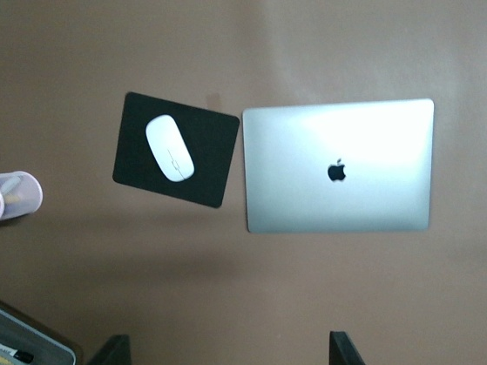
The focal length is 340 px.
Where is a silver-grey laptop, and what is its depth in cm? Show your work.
Pixel: (346, 165)
Edges: (245, 168), (430, 164)
Size in the image = sqrt((430 - 245)**2 + (168 - 164)**2) = 185 px
True size ~ 30.3 cm
Distance from the camera = focal length * true size / size in the image = 340 * 30.3 / 185 = 55.7 cm
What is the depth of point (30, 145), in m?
0.620
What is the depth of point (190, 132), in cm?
58.1
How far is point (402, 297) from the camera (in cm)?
59.3
